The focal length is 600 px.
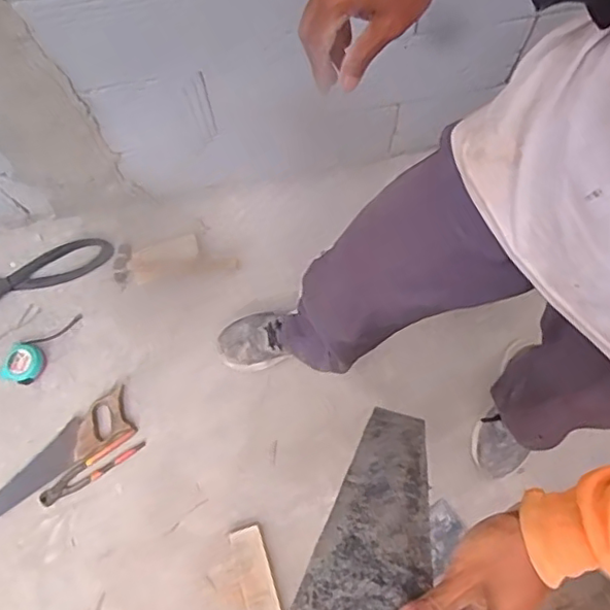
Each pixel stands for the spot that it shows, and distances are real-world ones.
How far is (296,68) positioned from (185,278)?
0.550 metres

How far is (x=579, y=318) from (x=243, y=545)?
2.813 ft

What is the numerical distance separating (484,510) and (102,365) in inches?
33.45

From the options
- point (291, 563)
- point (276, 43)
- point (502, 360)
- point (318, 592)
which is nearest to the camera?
point (318, 592)

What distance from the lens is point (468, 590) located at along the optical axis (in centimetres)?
41.6

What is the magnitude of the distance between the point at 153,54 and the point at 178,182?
390mm

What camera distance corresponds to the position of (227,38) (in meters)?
0.932

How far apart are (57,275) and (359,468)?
2.953 ft

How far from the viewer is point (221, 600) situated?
118.5 centimetres

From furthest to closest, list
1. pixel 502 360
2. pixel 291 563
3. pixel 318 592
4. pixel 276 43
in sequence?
pixel 502 360
pixel 291 563
pixel 276 43
pixel 318 592

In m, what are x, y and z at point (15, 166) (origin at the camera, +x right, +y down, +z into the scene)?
(-0.566, -0.272, 1.177)

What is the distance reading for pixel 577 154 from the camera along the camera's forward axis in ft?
1.469

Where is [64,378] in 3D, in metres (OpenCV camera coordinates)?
(-0.508, 0.154, 1.291)

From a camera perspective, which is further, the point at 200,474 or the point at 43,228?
the point at 43,228

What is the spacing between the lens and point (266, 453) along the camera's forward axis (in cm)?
127.0

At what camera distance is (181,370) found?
131.6cm

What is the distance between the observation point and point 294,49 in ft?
3.260

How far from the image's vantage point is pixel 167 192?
4.453 feet

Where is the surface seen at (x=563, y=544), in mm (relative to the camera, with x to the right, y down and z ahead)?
(169, 157, 399)

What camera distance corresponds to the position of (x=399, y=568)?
508mm

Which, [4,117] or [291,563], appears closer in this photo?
[4,117]

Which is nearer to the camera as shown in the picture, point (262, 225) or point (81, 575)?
point (81, 575)

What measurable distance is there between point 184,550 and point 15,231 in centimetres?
80.5
